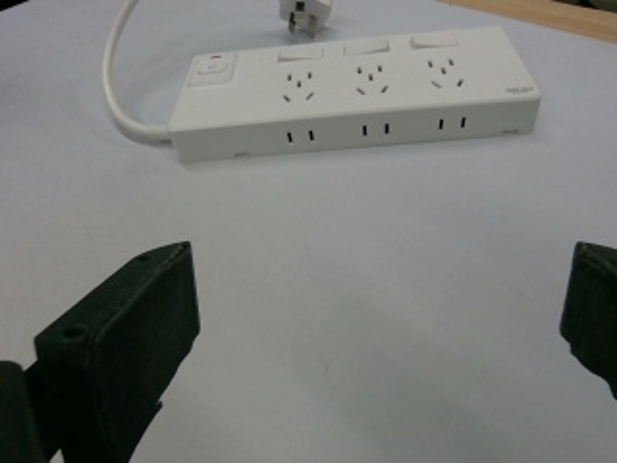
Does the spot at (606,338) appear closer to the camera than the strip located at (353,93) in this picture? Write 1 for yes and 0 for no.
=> 1
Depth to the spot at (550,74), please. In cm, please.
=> The spot at (550,74) lies at roughly 27.2 centimetres from the camera.
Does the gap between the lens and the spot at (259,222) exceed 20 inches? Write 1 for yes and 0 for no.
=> 0
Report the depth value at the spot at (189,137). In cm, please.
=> The spot at (189,137) has a depth from the camera of 24.9 centimetres.
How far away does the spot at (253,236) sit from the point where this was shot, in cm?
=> The camera is separated from the spot at (253,236) by 21.7 centimetres.
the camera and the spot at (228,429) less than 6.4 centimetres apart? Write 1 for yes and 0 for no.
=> 0
